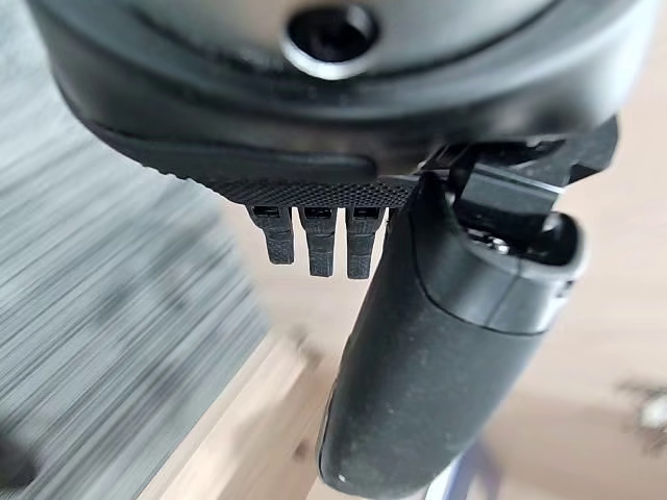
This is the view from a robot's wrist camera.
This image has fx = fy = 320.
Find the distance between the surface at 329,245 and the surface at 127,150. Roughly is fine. 114 millimetres
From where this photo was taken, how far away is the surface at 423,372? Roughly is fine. 64 millimetres
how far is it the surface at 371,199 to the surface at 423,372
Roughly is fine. 54 millimetres
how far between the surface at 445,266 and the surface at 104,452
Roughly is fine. 734 millimetres
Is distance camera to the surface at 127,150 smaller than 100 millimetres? Yes
